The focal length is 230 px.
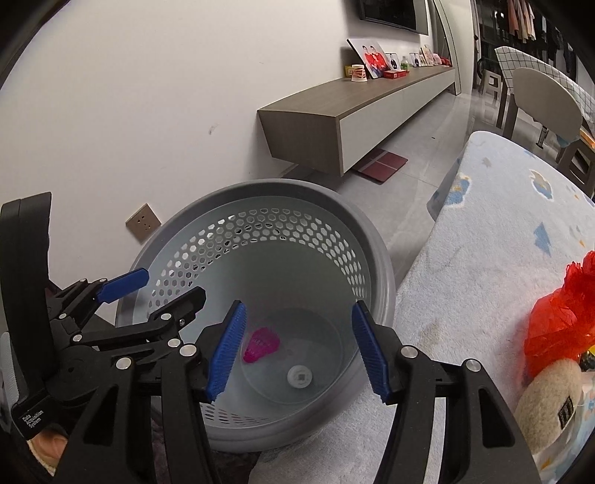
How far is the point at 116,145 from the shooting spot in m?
0.396

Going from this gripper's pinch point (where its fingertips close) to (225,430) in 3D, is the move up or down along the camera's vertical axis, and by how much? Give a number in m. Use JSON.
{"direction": "down", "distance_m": 0.074}

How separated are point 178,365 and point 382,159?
1.149 meters

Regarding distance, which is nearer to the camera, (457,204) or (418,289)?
(418,289)

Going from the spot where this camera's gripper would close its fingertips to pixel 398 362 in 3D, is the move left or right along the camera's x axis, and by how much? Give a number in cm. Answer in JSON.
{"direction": "right", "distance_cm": 3.5}

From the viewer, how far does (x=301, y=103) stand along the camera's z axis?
637 millimetres

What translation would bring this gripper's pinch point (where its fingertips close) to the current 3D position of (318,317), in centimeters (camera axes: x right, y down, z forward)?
(3.1, 6.8, 24.0)

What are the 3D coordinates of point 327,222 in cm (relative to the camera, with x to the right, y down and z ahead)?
(2.9, -3.3, 23.5)

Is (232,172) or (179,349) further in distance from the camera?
(232,172)

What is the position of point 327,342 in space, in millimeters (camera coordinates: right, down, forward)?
(48, 150, 366)

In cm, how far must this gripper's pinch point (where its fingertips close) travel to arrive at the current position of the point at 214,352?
6.1

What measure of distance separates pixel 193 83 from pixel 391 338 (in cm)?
72.0

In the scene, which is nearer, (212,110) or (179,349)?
(179,349)

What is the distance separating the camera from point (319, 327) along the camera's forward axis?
37.0 centimetres

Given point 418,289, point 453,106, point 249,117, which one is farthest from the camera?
point 453,106

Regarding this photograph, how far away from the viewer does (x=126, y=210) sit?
0.498m

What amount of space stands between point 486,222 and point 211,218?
0.324m

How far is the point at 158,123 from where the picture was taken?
45.5 centimetres

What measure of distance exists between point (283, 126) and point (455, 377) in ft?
2.493

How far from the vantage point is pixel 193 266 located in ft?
0.932

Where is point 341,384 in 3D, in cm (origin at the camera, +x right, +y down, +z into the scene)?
(2.4, 7.4, 11.3)

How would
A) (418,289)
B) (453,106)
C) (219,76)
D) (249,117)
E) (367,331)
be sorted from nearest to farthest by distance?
(367,331) < (418,289) < (219,76) < (249,117) < (453,106)

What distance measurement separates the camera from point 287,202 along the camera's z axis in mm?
254

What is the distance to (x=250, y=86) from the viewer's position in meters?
0.592

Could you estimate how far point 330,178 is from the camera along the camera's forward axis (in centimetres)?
97.0

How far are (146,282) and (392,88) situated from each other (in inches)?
39.57

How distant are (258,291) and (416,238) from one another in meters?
0.599
